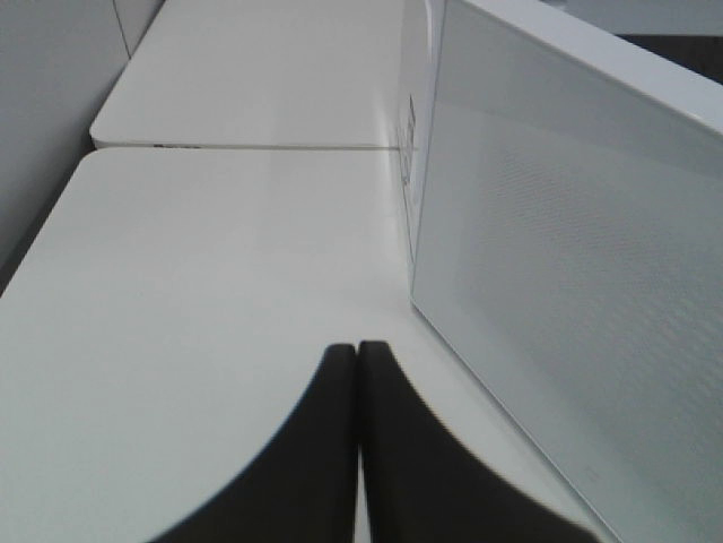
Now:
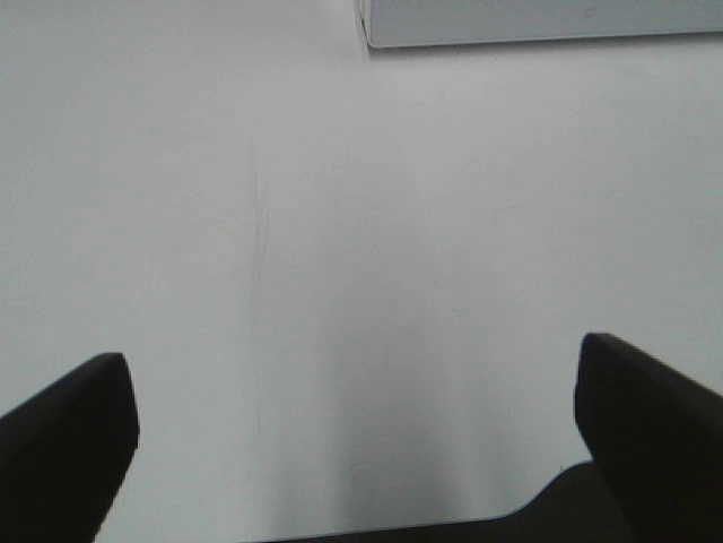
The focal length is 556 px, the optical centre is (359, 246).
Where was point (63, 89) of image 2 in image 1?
[113, 346]
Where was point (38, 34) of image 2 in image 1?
[102, 287]
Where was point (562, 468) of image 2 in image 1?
out of view
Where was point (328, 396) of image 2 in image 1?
out of view
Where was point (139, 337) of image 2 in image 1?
out of view
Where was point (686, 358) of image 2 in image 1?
out of view
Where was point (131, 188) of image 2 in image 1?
[160, 467]
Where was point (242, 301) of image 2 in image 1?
out of view
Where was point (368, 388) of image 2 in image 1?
out of view
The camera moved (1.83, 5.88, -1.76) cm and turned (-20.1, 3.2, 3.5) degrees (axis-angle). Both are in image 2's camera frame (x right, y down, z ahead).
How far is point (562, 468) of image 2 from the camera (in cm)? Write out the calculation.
Match in image 1: out of view, so can't triangulate
Depth: about 31.7 cm
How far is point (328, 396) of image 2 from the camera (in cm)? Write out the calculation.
Match in image 1: out of view, so can't triangulate
Depth: about 33.4 cm
